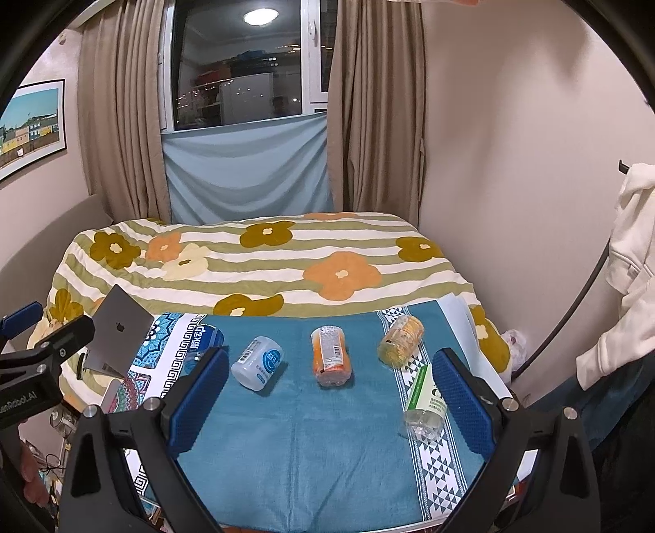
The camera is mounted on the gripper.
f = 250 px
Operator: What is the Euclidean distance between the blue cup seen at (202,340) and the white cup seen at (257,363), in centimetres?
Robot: 11.1 cm
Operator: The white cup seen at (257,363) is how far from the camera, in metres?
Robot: 0.350 m
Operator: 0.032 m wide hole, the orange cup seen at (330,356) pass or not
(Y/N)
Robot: N
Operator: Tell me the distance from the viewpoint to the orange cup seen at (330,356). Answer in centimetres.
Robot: 36.1 cm
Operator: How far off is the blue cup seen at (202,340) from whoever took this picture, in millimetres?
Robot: 375 mm
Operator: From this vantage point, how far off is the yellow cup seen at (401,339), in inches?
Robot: 15.0 in
